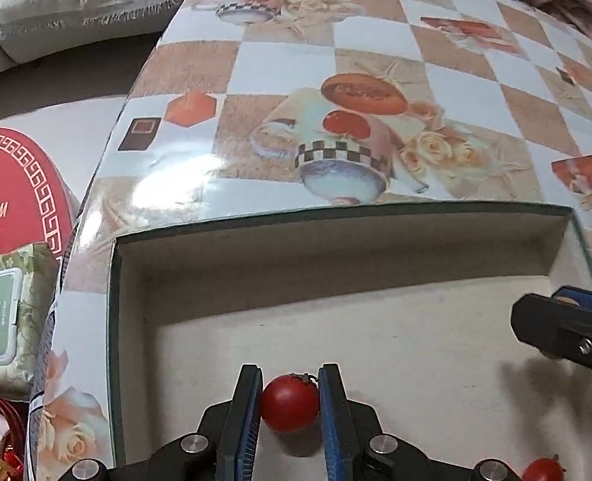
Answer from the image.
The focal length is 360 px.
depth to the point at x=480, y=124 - 8.2 inches
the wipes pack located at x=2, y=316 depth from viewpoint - 10.1 inches
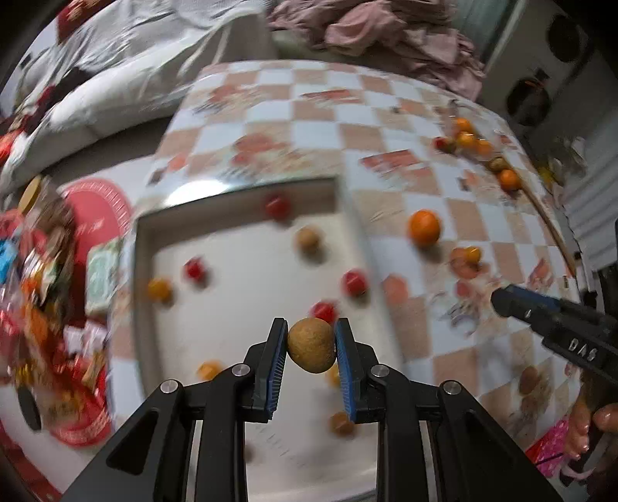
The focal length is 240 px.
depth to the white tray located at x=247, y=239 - 8.9 inches
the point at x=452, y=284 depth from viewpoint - 9.2 inches
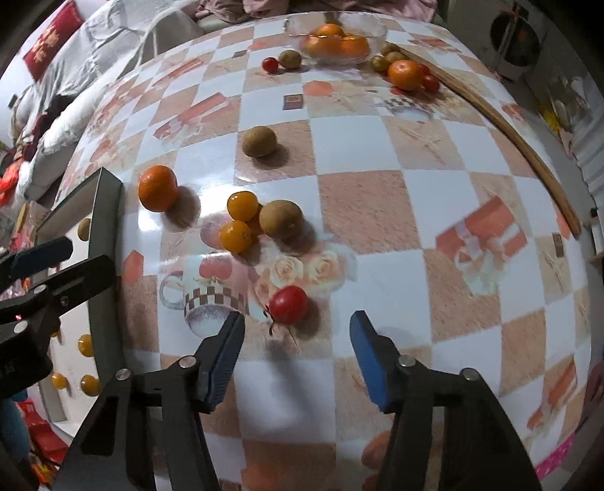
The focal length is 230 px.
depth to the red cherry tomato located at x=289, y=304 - 5.0 inches
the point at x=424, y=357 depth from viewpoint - 4.9 inches
